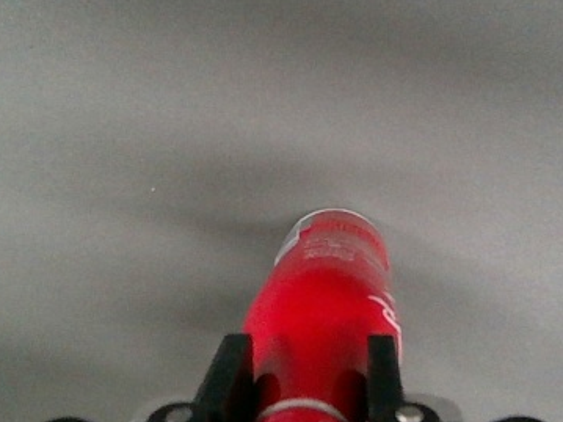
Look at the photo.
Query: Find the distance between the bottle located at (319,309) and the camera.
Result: 6.5 inches
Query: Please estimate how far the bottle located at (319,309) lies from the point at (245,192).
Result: 5.4 inches
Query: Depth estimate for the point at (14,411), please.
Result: 12.9 inches
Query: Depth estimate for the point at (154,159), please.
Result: 11.7 inches
